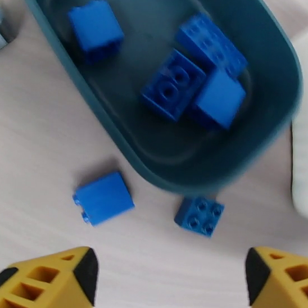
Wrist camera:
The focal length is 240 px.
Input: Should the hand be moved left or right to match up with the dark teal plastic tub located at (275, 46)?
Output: For the dark teal plastic tub located at (275, 46), it's right.
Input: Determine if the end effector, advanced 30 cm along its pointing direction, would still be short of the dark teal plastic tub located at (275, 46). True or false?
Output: false
